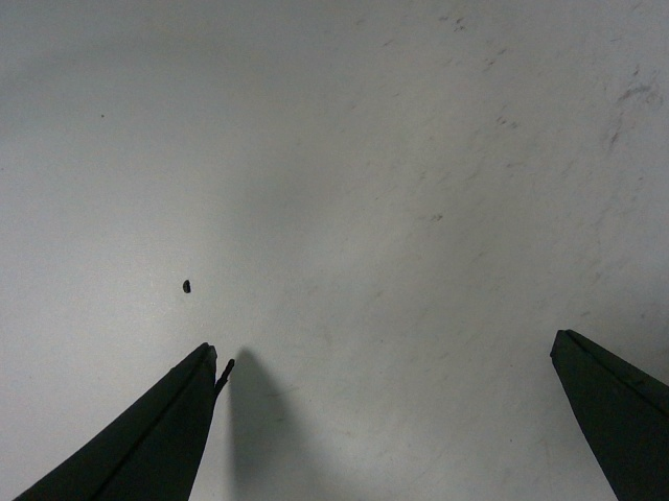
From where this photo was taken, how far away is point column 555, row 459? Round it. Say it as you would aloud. four inches
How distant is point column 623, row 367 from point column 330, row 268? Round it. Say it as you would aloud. three inches
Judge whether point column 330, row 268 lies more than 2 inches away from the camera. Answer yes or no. yes
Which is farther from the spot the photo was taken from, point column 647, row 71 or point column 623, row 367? point column 647, row 71
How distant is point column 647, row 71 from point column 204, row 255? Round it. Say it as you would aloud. five inches
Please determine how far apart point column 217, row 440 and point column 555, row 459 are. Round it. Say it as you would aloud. three inches
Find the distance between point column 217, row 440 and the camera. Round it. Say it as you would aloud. four inches
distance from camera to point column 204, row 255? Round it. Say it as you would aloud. four inches
